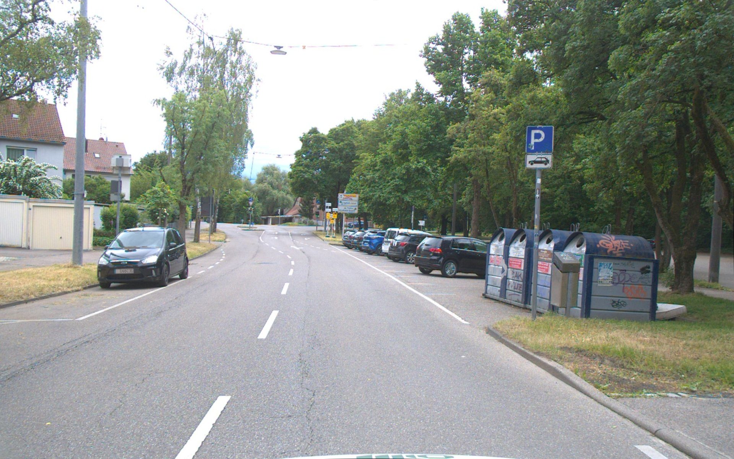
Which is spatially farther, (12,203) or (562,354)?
(12,203)

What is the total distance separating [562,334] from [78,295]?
12359 mm

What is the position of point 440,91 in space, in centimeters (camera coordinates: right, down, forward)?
(371, -704, 3411)

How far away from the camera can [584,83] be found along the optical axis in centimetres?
1459

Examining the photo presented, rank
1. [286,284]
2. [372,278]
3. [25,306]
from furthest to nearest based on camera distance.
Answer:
[372,278] > [286,284] > [25,306]

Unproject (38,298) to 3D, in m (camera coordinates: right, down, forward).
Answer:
(-7.56, 1.57, 13.97)

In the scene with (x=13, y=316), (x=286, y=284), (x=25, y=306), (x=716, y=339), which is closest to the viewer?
(x=716, y=339)

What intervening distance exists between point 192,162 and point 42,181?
8814mm

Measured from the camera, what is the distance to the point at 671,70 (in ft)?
27.7

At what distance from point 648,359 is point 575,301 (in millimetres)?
3339

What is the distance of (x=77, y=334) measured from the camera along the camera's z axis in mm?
9262

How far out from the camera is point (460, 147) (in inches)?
1346

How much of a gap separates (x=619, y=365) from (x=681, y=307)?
7.58m

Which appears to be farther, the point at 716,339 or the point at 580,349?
the point at 716,339

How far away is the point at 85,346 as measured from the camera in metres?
8.36

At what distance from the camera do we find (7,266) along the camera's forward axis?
21018 millimetres

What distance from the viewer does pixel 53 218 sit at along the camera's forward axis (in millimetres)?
31437

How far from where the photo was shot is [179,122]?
3612 cm

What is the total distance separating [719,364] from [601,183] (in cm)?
1326

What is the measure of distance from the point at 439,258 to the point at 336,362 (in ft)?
48.6

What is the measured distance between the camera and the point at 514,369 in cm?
697

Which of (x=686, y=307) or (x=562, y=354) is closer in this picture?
(x=562, y=354)

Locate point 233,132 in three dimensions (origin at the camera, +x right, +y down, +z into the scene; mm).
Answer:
(-10430, -6624, 46219)
